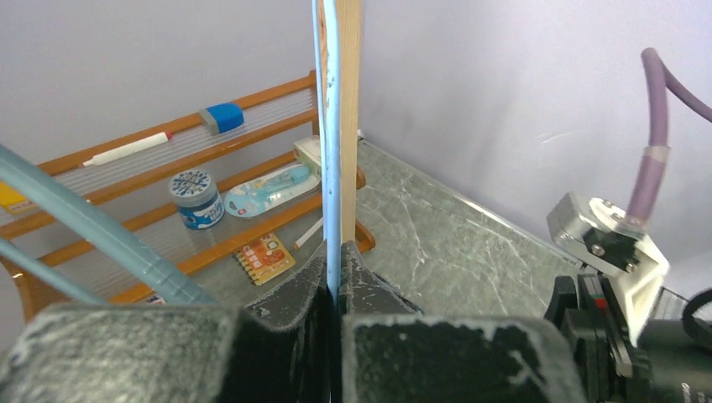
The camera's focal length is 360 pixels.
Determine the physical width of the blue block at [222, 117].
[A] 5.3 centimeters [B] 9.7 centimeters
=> A
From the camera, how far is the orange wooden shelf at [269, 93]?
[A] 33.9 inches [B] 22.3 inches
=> B
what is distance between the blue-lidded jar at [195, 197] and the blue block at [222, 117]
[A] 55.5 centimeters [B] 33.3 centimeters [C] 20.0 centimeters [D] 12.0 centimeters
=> D
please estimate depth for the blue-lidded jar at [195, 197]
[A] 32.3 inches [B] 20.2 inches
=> B
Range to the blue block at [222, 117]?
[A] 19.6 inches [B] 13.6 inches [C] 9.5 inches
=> A
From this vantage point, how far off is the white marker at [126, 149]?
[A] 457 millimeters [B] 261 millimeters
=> A
